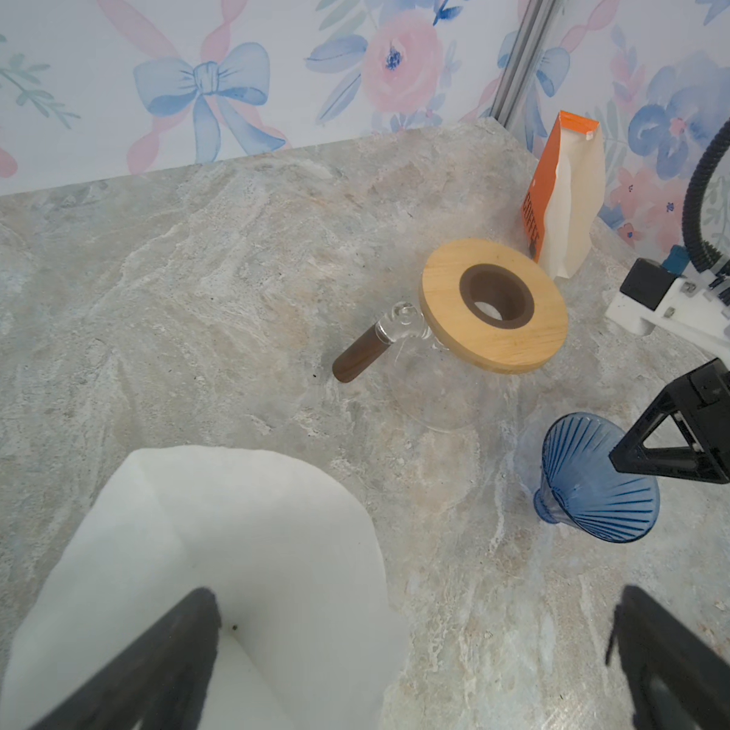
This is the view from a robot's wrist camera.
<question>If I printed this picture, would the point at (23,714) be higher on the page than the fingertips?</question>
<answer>No.</answer>
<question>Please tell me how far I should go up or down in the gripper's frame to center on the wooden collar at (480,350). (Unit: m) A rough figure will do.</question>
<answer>Down 0.03 m.</answer>
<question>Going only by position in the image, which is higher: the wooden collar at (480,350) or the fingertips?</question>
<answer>The wooden collar at (480,350).</answer>
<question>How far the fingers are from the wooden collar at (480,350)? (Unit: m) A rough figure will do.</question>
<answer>0.21 m.</answer>
